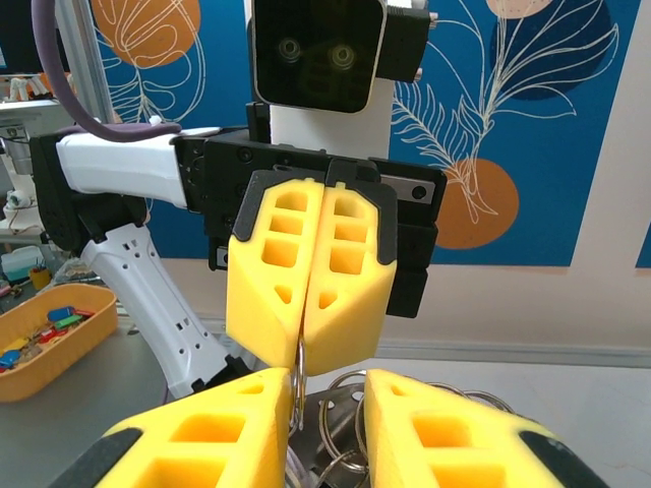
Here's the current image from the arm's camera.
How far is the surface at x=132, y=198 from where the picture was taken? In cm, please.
42.9 cm or so.
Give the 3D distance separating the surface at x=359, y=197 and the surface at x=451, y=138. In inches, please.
I get 21.0 in.
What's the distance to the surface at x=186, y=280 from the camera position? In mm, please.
777 mm, roughly.
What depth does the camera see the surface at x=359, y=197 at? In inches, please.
Close to 5.3 in.
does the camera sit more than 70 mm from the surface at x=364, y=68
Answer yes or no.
Yes
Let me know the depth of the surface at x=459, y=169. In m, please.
Roughly 0.632 m.
